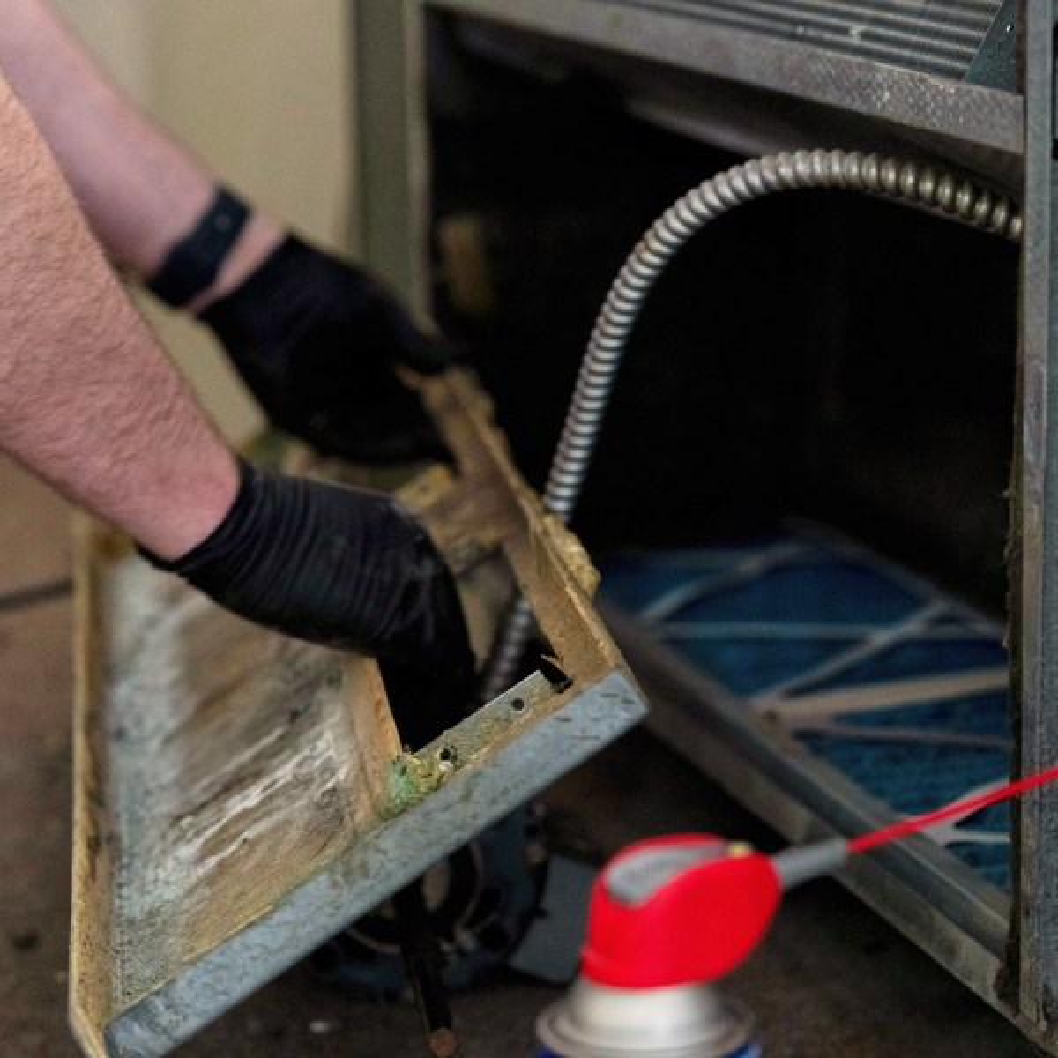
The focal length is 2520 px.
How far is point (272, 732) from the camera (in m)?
1.48
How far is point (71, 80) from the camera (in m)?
1.72
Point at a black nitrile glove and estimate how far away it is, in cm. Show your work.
Location: (342, 588)
Edges: (233, 510), (473, 672)
Size in pixels = √((473 − 233)² + (672 − 510)²) = 290 px
Actual size ≈ 16.4 cm
Distance from the camera = focal length × actual size / size in pixels = 2520 × 16.4 / 290 = 142.5 cm
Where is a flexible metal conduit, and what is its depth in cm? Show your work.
Location: (656, 261)
Edges: (482, 685), (873, 156)
Size in pixels = √((873 − 482)² + (685 − 156)²) = 658 px
Actual size ≈ 37.0 cm
Distance from the camera = focal length × actual size / size in pixels = 2520 × 37.0 / 658 = 141.7 cm
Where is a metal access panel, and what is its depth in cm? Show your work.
Location: (298, 755)
Edges: (71, 951), (563, 533)
Size in pixels = √((563 − 71)² + (951 − 533)²) = 646 px
Actual size ≈ 35.4 cm
Distance from the camera = focal length × actual size / size in pixels = 2520 × 35.4 / 646 = 138.1 cm
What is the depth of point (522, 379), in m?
1.94
